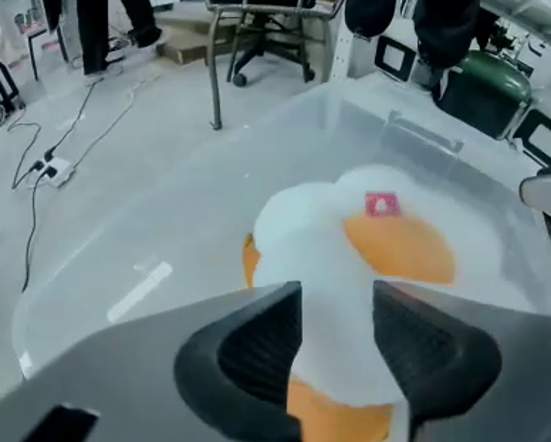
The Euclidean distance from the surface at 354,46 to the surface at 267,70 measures 0.709 m.
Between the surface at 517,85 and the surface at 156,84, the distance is 1.548 m.
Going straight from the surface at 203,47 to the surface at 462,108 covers 1.442 m.
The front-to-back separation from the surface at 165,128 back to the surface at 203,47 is 0.330 m.
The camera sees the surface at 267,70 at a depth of 1.033 m.
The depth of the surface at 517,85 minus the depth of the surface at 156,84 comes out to -0.688 m.
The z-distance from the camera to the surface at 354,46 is 0.467 m.
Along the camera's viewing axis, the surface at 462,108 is 0.463 m out.
